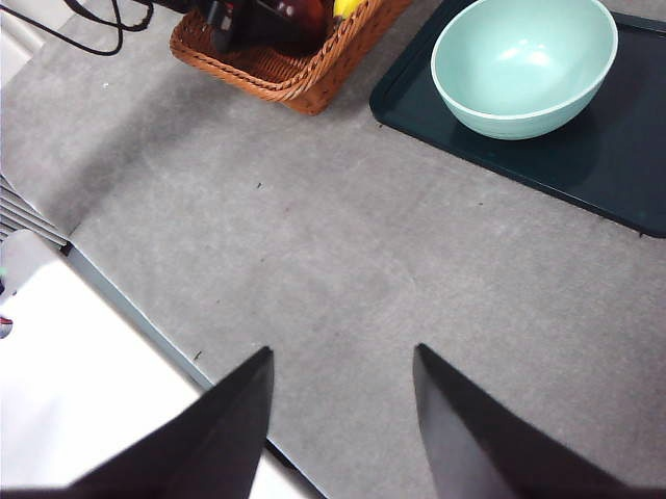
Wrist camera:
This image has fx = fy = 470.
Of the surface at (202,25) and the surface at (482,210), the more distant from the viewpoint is the surface at (202,25).
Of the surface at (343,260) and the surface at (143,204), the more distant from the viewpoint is the surface at (143,204).
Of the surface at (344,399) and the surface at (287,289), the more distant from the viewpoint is the surface at (287,289).
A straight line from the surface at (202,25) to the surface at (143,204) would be 193 millimetres long.
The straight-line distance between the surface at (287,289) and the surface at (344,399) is 98 millimetres.
